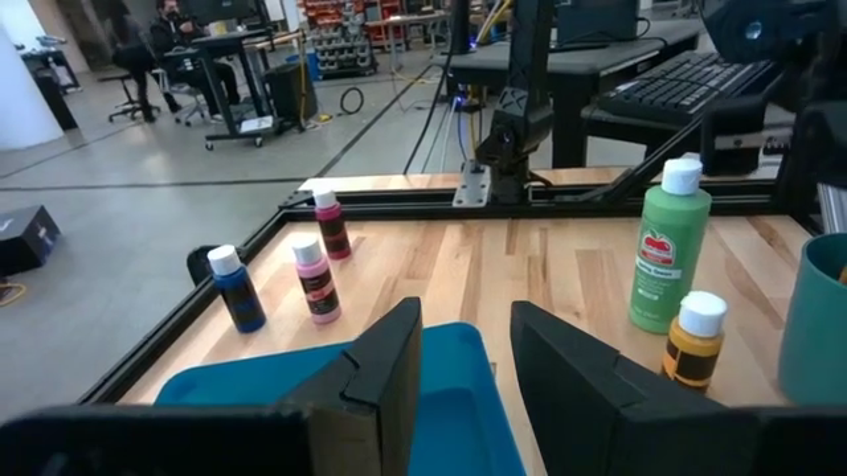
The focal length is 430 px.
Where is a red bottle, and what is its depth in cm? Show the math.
Pixel: (327, 206)
Edge pixels: (323, 189), (340, 259)
Size in pixels = sqrt((340 - 323)**2 + (259 - 189)**2) = 72 px
Actual size ~ 9.9 cm
Distance = focal length * actual size / size in pixels = 430 * 9.9 / 72 = 59.1 cm
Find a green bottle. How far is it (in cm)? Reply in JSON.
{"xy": [675, 216], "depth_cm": 34.1}
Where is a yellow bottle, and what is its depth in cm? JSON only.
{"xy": [695, 337], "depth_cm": 29.9}
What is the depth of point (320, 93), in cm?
533.6
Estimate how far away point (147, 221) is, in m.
2.88
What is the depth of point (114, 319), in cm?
199.9
